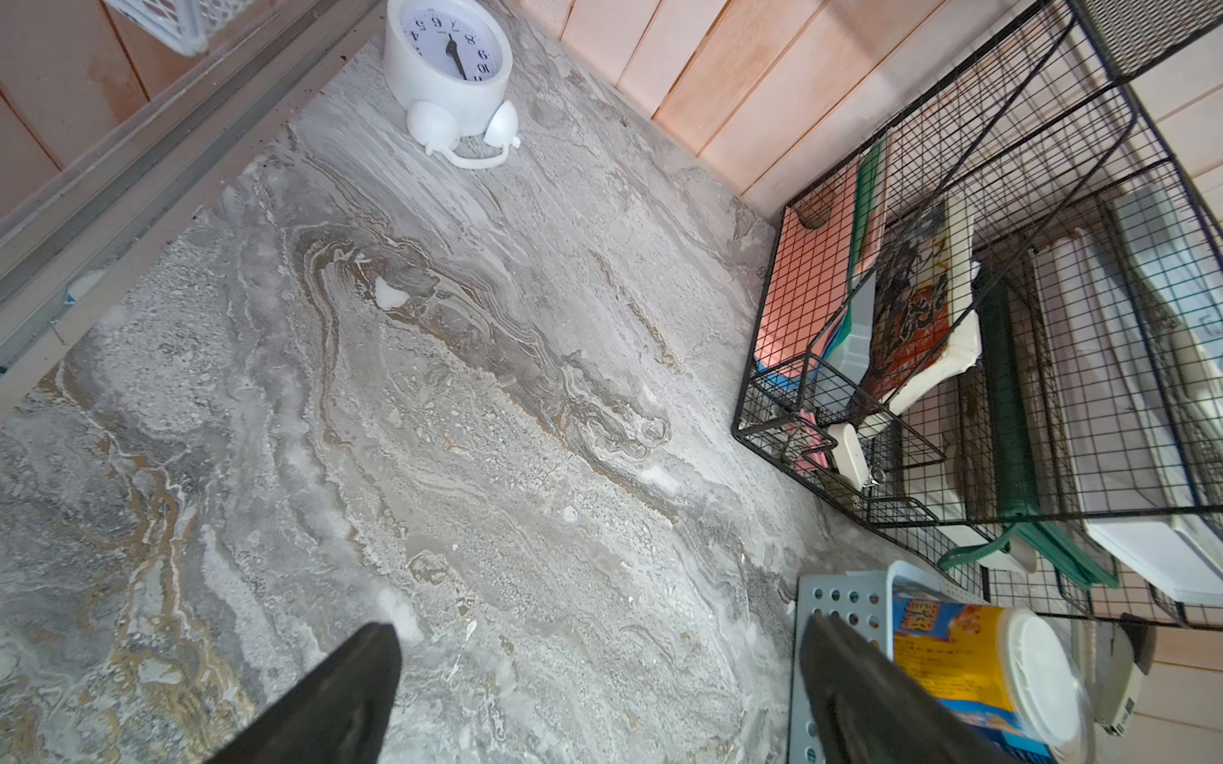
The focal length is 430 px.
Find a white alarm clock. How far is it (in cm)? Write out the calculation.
Position in the image: (448, 56)
Opposite edges: (388, 87), (508, 80)
Span in the image = sqrt((508 - 388)^2 + (87 - 80)^2) = 120 px
Physical span: about 8.5 cm
Distance = focal length * physical span / span in the image = 430 * 8.5 / 120 = 30.5 cm
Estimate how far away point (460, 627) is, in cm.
24.4
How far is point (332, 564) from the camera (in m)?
0.225
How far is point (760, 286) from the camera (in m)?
0.456
